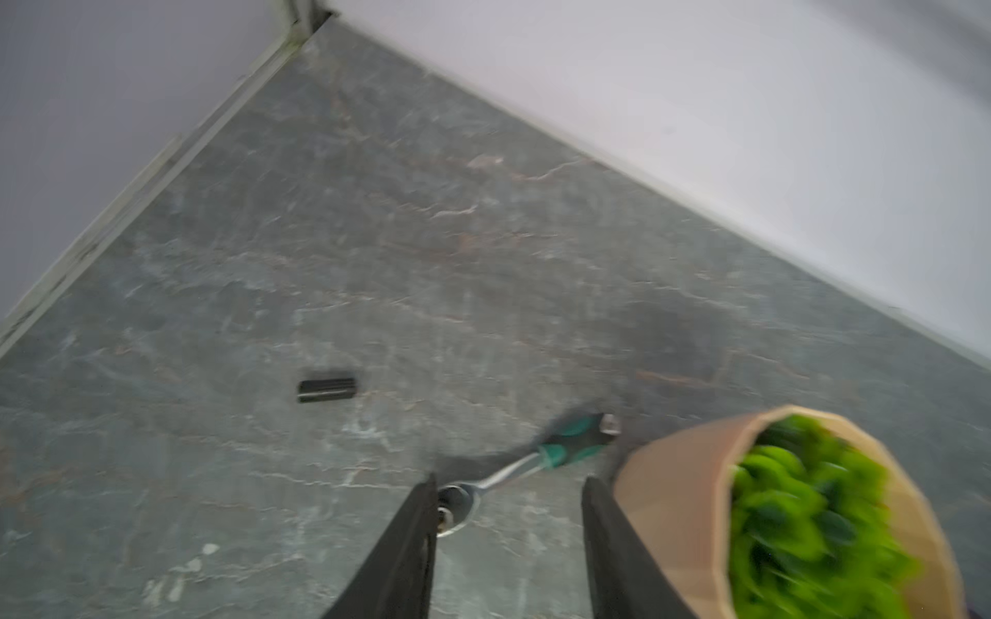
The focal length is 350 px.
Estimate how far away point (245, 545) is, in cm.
20.8
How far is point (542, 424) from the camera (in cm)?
27.1
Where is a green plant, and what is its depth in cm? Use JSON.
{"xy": [817, 557], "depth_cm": 15.7}
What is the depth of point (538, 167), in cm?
35.6
